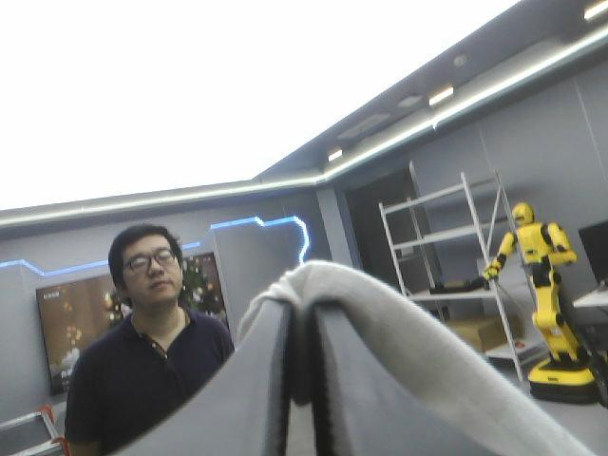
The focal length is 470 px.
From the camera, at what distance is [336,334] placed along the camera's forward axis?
94 mm

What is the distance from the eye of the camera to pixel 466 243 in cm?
455.3

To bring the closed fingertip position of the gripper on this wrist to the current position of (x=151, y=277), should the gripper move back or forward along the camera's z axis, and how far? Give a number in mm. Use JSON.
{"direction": "forward", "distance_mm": 1076}

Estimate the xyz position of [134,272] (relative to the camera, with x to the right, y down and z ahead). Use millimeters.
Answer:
(-419, 171, 1193)

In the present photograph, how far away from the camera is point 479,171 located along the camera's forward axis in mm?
4296

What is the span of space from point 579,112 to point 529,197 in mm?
765

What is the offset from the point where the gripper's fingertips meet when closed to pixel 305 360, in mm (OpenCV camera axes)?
(0, 6, -8)

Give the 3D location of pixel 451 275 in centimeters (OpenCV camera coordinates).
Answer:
(151.3, 70.4, 470.7)

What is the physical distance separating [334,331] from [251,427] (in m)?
0.034

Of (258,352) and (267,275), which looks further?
(267,275)

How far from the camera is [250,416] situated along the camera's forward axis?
6.7 centimetres

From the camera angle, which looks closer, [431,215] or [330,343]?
[330,343]

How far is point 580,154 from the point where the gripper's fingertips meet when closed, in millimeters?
4151

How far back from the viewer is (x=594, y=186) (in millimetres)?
3596

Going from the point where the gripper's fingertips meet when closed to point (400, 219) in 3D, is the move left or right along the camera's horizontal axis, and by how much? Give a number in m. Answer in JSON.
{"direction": "right", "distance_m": 1.050}

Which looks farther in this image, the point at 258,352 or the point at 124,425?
the point at 124,425

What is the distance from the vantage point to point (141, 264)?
1.193 metres

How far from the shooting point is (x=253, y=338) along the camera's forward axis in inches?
3.64

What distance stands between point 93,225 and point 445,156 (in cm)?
346.4

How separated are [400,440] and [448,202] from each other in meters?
4.741

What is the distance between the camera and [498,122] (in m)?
4.112

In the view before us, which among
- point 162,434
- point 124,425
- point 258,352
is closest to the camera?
point 162,434

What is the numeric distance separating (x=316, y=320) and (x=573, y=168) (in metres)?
4.182

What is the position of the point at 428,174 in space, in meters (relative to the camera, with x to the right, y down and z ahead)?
(1.286, -0.304, 4.698)

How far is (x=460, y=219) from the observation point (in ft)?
14.750

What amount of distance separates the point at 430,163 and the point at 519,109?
969 mm

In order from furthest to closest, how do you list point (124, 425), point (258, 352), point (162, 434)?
point (124, 425)
point (258, 352)
point (162, 434)
